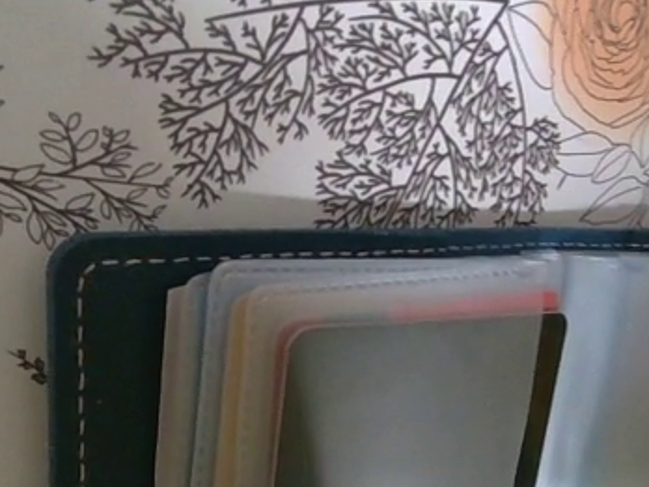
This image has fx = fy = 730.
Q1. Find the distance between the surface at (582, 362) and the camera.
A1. 13.0 cm.

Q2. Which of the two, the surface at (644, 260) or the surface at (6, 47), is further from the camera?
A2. The surface at (644, 260).

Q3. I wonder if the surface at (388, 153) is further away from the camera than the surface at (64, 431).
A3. Yes.

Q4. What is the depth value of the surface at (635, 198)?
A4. 14.1 cm.

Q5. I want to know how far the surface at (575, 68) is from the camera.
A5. 12.6 cm.

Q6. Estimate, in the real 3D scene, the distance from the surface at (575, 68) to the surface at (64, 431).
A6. 10.0 cm.

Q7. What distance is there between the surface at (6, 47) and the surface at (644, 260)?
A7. 11.0 cm.

